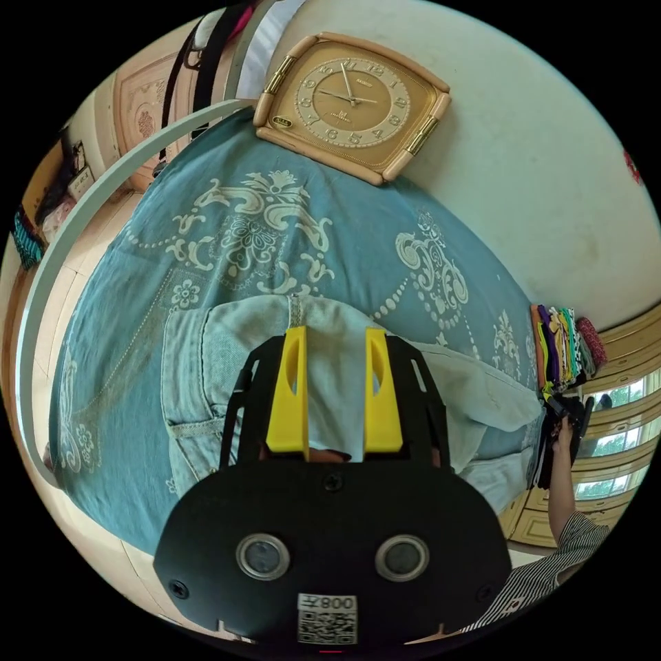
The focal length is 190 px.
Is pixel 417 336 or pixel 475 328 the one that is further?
pixel 475 328

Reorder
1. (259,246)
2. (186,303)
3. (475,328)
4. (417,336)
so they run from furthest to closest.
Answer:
(475,328) > (417,336) > (259,246) > (186,303)

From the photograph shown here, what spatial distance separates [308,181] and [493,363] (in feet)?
2.530

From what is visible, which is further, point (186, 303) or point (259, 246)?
point (259, 246)

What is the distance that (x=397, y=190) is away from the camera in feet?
1.657

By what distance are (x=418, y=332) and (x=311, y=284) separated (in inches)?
9.83

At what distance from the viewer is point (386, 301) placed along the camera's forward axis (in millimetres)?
380

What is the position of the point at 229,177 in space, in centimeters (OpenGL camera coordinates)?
(-22.5, 34.6, -30.2)

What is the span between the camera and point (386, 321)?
369 millimetres

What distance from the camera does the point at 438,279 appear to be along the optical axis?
469mm

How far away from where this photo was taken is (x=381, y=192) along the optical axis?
0.470m

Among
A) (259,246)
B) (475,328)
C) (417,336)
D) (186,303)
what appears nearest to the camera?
(186,303)

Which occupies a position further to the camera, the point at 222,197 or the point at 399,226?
the point at 399,226

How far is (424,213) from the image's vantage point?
1.738 ft

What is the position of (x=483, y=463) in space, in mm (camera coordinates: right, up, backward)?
(449, -378, -390)

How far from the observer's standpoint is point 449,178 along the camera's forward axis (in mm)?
500

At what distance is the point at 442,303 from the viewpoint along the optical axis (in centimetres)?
45.3

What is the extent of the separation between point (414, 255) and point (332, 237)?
0.228m

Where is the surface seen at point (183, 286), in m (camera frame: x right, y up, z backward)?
(-0.230, 0.077, -0.241)

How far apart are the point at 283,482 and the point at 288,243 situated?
355 mm

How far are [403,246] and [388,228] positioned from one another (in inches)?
2.32

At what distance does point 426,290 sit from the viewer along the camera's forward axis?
17.26 inches

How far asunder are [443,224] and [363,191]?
33.9cm
